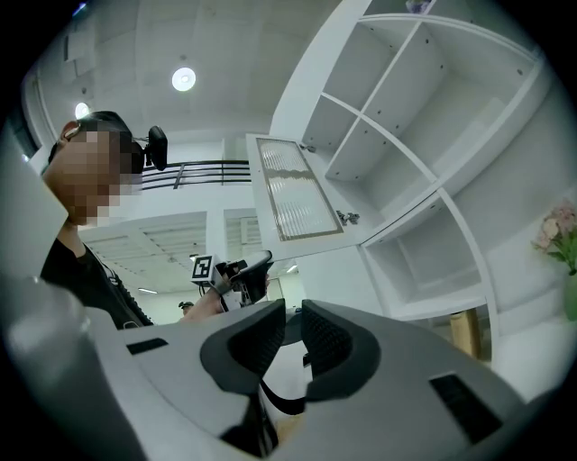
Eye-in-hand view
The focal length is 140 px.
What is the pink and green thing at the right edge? flowers in a green vase
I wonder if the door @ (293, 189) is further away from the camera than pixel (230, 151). no
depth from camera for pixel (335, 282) 97 centimeters
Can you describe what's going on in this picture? A person wearing a head-mounted device holds some equipment beside a white cabinet with an open door, seen from below past a gripper's dark fingers.
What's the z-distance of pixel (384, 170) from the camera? 51 centimeters
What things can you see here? person, white cabinet, open cabinet door, empty shelves, flowers, ceiling lights, railing, gripper fingers
